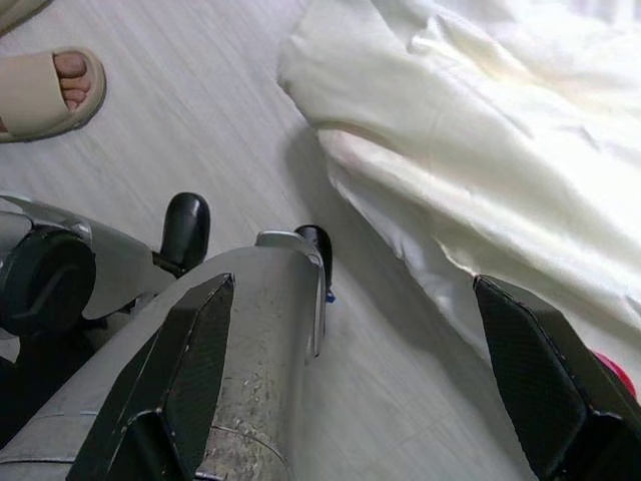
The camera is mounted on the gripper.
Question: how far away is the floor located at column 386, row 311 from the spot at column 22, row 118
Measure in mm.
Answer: approximately 615 millimeters

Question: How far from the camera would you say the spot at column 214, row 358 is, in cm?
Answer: approximately 9.4 centimeters

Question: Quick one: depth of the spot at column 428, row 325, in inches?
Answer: approximately 25.0 inches

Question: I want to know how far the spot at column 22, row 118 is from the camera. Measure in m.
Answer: approximately 0.595 meters

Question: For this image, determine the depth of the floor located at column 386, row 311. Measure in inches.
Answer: approximately 25.0 inches

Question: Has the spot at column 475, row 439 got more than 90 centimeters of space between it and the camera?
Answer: no

